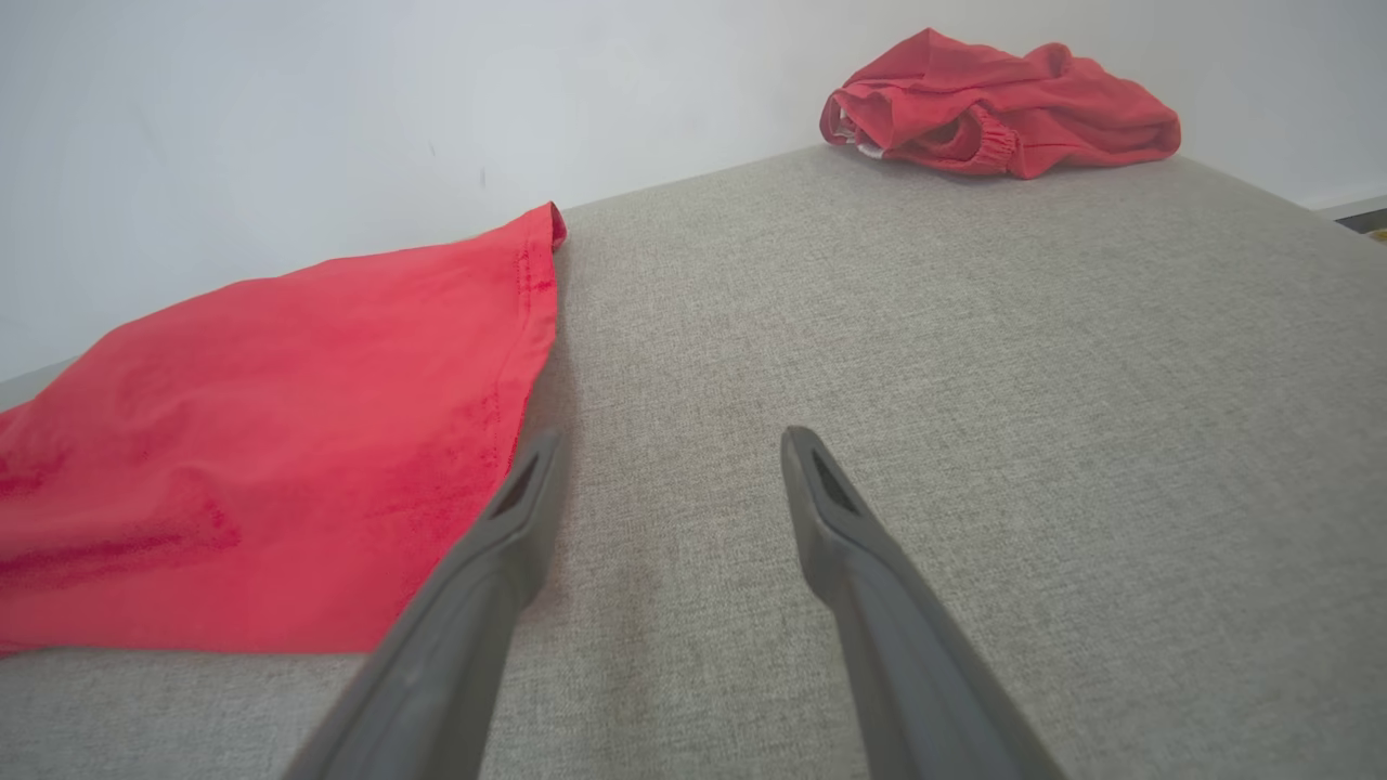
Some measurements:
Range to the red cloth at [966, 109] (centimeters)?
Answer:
26.8 cm
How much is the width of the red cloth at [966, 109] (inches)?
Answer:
2.3 in
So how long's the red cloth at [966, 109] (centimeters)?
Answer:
18.5 cm
